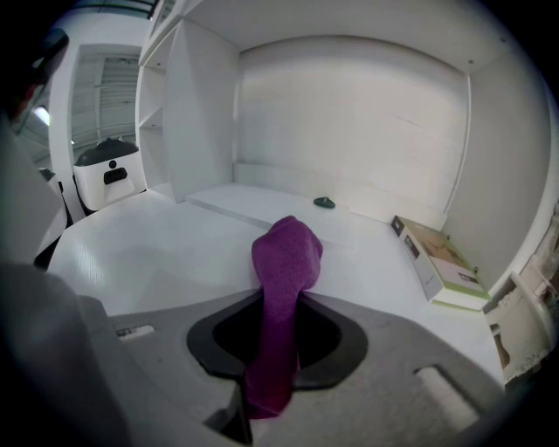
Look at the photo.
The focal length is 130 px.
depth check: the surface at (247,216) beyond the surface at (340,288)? Yes.
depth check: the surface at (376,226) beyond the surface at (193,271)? Yes.
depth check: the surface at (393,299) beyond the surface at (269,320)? Yes.
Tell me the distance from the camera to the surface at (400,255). Roughly 7.3 inches.
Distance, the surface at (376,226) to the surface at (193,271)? Roughly 14.3 inches.
